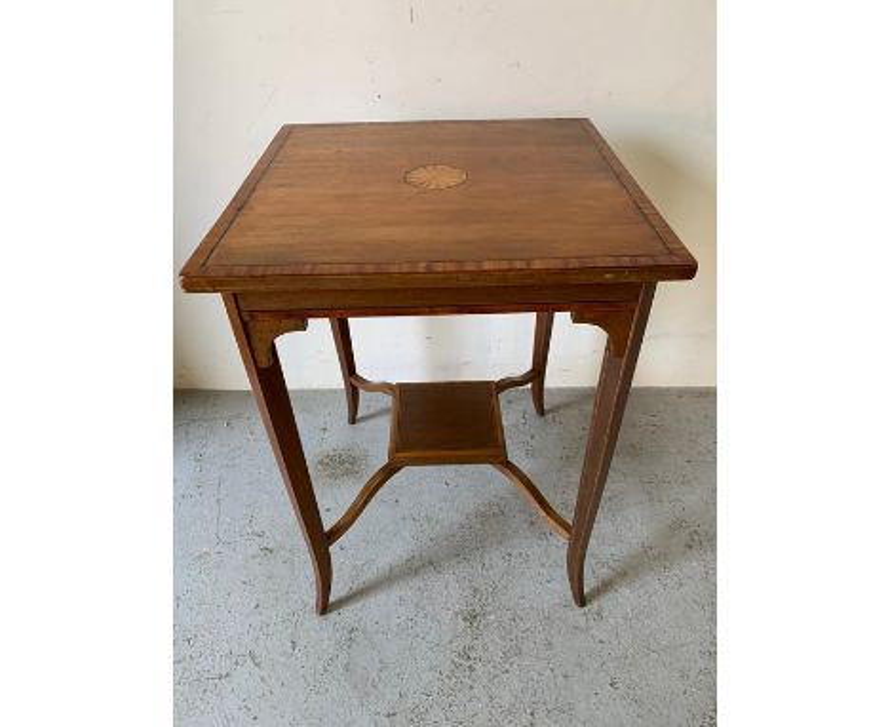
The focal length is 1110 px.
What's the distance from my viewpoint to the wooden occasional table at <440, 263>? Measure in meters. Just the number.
1.261
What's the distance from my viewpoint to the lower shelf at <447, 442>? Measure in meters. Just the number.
1.700
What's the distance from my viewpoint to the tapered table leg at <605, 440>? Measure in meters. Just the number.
1.456
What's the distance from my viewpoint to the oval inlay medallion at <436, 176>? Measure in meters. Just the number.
1.501
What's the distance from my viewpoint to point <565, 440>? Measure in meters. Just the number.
1.989
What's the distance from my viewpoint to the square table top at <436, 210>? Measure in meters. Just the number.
1.389
